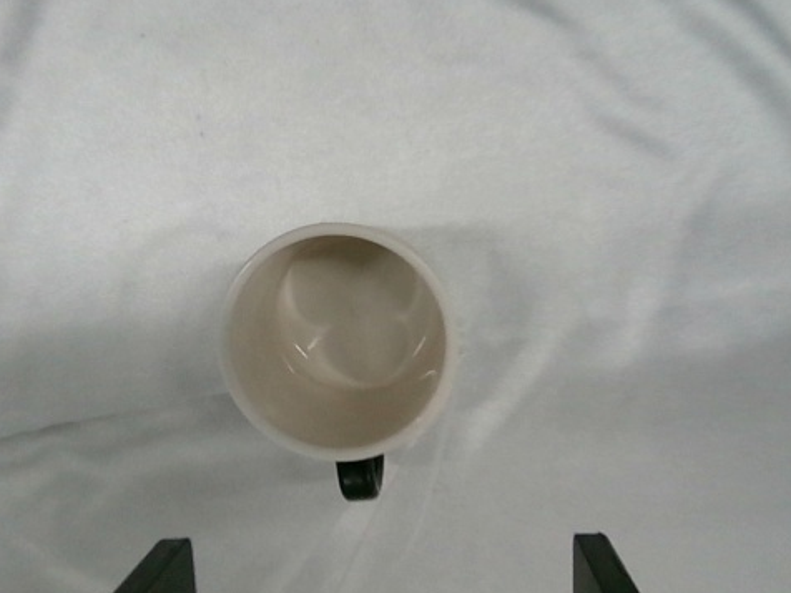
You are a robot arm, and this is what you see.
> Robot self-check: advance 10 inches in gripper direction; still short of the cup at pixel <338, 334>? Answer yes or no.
No.
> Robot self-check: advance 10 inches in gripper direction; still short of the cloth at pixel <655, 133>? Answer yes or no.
No.
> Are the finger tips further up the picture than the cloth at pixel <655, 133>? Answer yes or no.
No.
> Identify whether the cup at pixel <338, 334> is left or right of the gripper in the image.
Left.
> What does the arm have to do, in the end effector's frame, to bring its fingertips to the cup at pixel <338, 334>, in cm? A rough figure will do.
Left 3 centimetres; up 3 centimetres; forward 16 centimetres.
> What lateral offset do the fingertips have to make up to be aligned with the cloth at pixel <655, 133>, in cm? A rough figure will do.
Right 12 centimetres.
